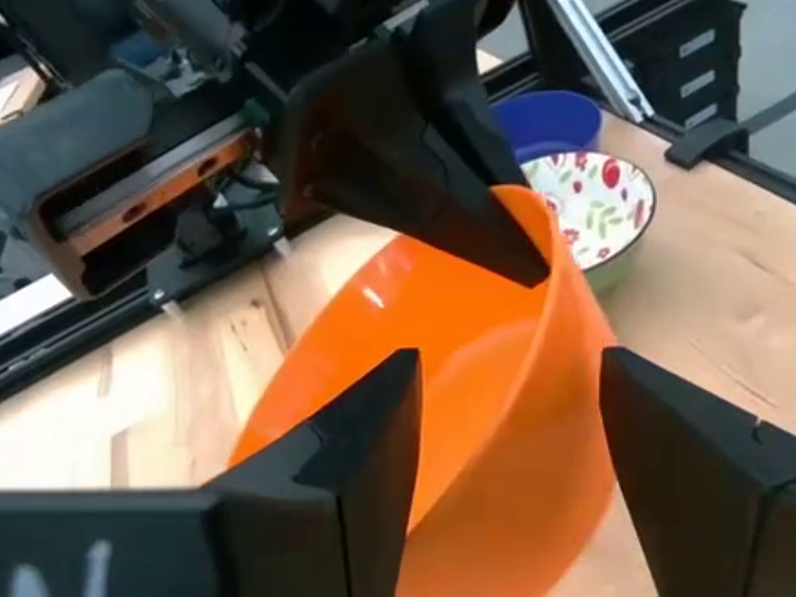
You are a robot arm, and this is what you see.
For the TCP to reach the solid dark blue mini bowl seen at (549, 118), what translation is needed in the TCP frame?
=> Move the gripper 0.060 meters to the right, 0.013 meters up and 0.406 meters forward.
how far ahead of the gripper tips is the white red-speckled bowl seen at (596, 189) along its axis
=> 0.288 meters forward.
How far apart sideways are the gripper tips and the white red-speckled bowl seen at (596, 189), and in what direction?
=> 0.077 meters to the right.
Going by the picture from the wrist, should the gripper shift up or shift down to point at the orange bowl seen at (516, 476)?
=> Go down to aim at the orange bowl seen at (516, 476).
